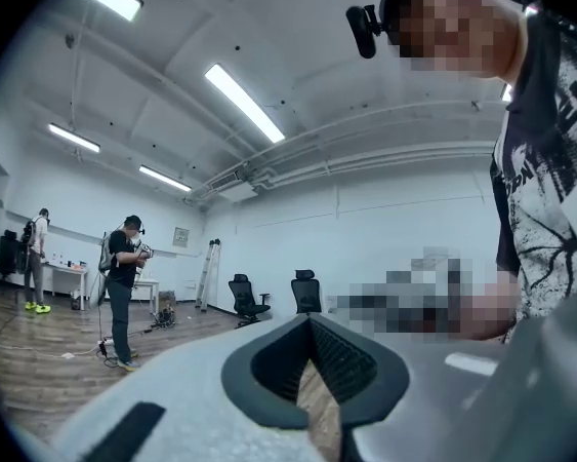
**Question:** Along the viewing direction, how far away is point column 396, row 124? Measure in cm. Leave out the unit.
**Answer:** 206.8

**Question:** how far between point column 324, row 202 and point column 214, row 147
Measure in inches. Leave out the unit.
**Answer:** 100.3

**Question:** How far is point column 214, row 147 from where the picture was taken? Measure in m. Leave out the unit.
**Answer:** 2.937

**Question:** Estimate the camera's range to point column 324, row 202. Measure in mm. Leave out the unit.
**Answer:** 2845

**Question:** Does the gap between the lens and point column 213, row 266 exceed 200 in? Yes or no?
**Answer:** no

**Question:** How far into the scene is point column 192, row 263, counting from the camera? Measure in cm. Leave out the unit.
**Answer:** 460.4

